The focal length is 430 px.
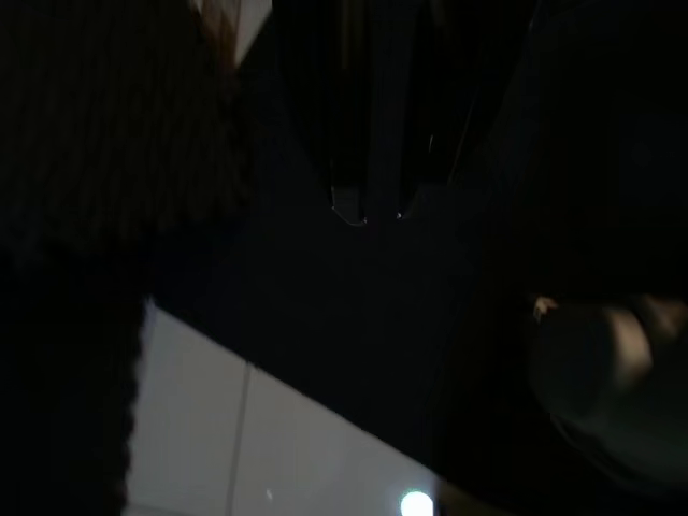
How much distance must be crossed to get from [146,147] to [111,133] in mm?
48

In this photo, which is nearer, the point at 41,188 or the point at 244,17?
the point at 41,188

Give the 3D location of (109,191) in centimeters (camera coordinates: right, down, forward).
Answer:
(-30.1, -9.8, 55.0)

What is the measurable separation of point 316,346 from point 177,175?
0.316 meters

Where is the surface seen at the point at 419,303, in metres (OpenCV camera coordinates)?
(0.095, 0.045, 0.527)

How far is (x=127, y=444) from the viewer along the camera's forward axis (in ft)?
1.893

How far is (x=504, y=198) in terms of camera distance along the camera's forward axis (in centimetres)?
52.5

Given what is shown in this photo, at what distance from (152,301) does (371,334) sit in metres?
0.312

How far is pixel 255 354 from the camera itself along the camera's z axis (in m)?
0.567

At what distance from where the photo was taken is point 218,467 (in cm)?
55.4

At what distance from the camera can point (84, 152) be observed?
519mm

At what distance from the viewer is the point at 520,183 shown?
524mm

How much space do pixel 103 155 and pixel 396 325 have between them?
425 mm

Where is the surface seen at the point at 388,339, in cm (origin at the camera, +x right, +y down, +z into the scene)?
(5.7, 8.9, 52.9)

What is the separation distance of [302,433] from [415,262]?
0.844ft

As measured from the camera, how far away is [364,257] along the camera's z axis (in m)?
0.555

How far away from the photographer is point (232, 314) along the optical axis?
58.2cm

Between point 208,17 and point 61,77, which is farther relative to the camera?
point 208,17

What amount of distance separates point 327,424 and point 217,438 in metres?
0.150

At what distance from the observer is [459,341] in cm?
50.9
